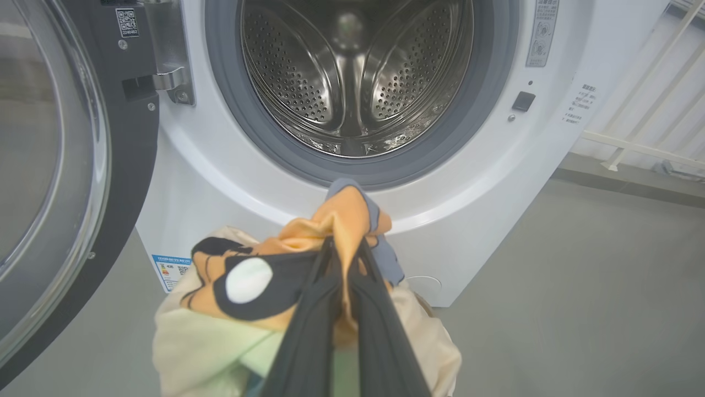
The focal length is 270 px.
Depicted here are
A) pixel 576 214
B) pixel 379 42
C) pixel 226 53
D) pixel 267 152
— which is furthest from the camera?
pixel 576 214

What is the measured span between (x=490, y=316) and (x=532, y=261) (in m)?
0.280

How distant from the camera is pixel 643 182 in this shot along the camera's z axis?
3.799ft

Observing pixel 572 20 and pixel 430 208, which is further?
pixel 430 208

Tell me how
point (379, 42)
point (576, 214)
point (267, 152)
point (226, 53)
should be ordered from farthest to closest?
point (576, 214) → point (379, 42) → point (267, 152) → point (226, 53)

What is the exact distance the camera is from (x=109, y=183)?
22.1cm

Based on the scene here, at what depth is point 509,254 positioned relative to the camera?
77.1 cm

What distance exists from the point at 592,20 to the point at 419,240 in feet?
1.096

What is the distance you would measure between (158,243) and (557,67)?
567 millimetres

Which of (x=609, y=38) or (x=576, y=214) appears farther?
(x=576, y=214)

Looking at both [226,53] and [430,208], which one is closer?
[226,53]

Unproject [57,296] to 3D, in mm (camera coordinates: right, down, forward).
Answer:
(-244, 88, 216)

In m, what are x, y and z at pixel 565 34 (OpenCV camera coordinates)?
(0.224, -0.164, 0.275)

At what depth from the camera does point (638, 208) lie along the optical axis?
115.6 centimetres

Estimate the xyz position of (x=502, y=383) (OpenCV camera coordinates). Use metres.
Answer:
(0.278, 0.351, 0.489)

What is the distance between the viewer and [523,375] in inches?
19.93

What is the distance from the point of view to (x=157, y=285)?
50.9cm

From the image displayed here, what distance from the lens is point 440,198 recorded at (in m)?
0.401

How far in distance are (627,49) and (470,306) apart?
0.527m

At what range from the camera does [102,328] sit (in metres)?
0.434

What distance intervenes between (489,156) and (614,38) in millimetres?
172

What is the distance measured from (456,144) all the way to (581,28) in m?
0.168

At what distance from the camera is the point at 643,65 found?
0.957 meters
